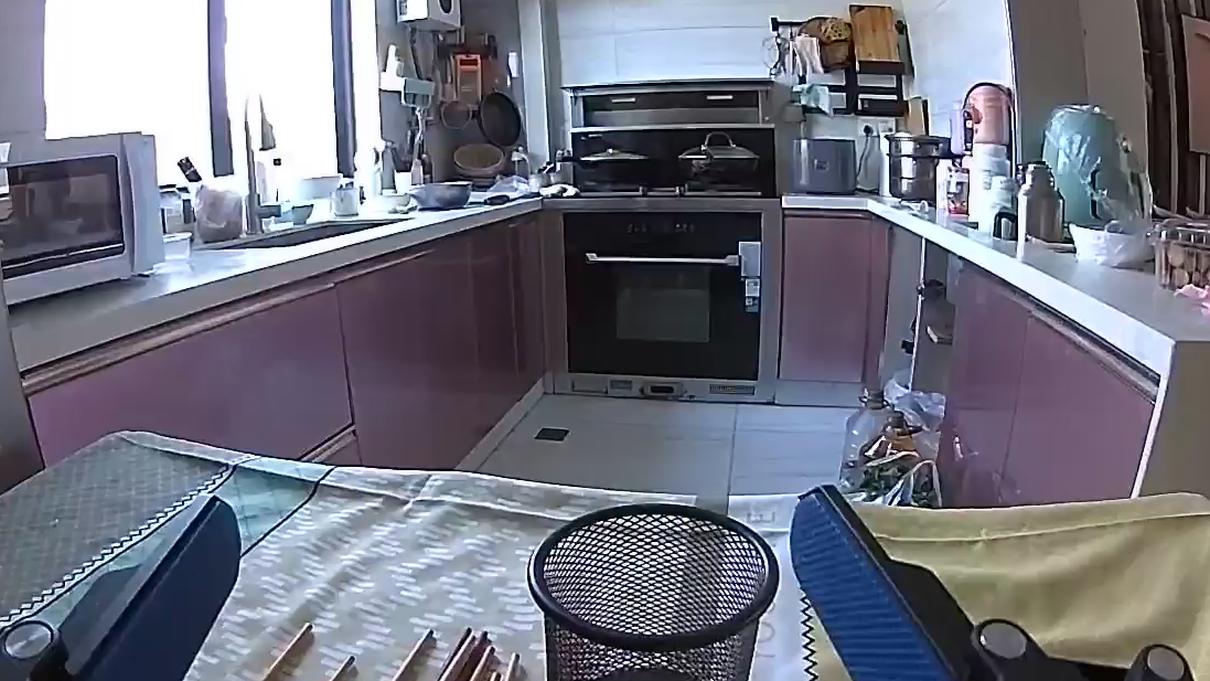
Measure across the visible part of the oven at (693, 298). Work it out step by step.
Real size ≈ 81.7 cm
Opposite edges: (565, 295), (778, 300)
Size in the image = √((778 − 565)² + (300 − 295)²) = 213 px
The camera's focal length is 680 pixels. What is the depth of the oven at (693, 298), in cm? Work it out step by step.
Distance = focal length × real size / size in the image = 680 × 81.7 / 213 = 260.8 cm
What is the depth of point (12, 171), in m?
0.81
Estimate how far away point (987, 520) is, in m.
0.36
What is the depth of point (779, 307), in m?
2.38
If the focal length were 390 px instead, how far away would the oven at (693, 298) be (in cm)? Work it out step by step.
Distance = focal length × real size / size in the image = 390 × 81.7 / 213 = 149.6 cm
